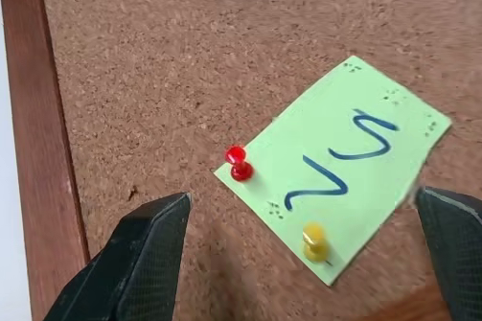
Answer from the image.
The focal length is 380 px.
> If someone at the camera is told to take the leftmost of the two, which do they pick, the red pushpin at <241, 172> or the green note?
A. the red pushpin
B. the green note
A
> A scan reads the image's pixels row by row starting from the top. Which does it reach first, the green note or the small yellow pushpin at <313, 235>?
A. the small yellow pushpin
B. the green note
B
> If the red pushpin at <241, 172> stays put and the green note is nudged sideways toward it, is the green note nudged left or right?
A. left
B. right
A
